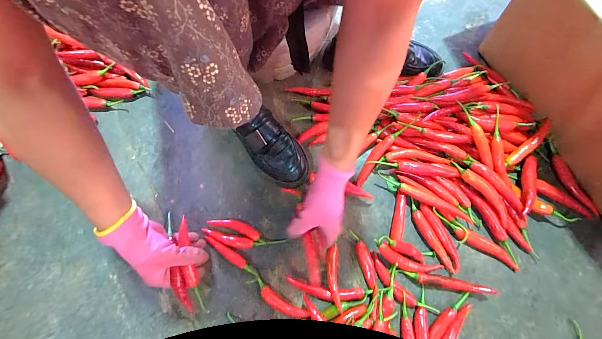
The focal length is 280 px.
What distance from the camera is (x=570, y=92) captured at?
1.504 ft

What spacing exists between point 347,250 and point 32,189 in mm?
586

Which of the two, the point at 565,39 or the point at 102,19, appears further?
the point at 565,39

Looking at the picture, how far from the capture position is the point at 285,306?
453 millimetres

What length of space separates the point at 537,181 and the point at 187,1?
2.031ft

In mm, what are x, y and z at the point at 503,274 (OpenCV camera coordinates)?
(361, 187, 491)

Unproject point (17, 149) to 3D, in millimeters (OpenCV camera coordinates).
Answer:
(-262, -19, 258)

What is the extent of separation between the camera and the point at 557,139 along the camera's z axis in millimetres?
504

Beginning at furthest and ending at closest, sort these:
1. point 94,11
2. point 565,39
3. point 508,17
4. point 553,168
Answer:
point 553,168, point 508,17, point 565,39, point 94,11

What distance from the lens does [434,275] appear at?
472mm

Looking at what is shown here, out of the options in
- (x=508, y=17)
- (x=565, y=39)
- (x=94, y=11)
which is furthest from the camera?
(x=508, y=17)

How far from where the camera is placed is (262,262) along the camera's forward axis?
486 millimetres

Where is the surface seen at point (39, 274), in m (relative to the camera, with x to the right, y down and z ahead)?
(-0.447, 0.180, 0.478)

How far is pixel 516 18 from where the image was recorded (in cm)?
46.0

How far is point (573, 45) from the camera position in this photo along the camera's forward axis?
41.8 cm

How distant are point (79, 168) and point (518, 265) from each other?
67.0 cm

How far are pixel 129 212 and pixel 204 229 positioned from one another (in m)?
0.14

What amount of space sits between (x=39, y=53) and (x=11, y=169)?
411 millimetres

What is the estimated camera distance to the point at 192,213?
505 mm

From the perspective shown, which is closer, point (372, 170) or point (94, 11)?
point (94, 11)

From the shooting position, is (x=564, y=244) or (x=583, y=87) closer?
(x=583, y=87)

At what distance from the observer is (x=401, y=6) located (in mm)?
262

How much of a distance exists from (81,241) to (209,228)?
0.23 metres
